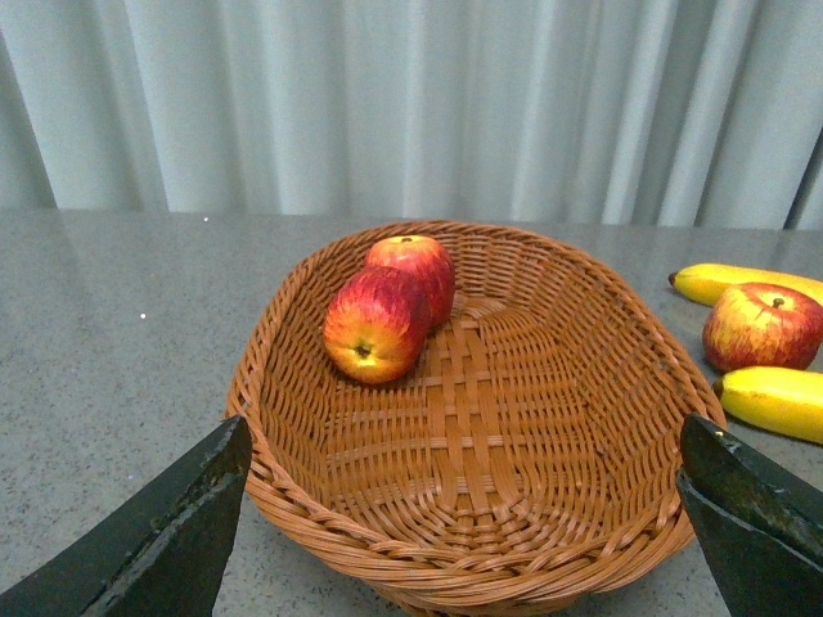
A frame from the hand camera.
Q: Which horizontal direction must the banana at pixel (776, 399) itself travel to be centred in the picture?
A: Left.
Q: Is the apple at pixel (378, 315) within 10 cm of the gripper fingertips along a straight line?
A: Nope.
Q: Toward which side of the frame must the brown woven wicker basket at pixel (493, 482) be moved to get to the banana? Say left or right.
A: Right.
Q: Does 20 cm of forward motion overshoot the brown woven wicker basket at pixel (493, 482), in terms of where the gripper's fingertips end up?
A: Yep.
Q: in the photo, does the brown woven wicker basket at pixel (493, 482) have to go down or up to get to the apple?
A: Up.
